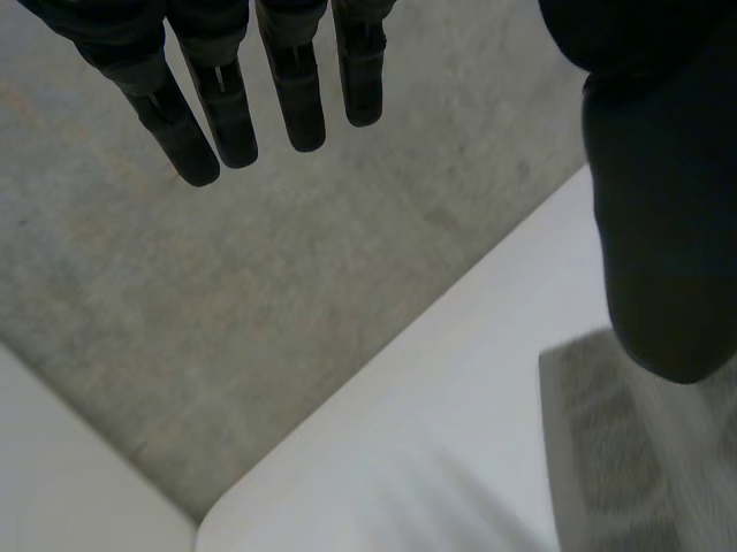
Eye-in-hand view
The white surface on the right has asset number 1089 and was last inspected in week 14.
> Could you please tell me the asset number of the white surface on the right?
1089
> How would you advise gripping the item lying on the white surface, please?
Pinch an edge and lift gently
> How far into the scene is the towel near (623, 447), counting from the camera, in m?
about 0.296 metres
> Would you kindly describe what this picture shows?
Black robotic fingers reach down over a white surface with a grey textured cloth on it, with a mottled grey floor behind and another white surface at the lower left.
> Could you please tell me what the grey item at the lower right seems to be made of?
Soft, textured fabric
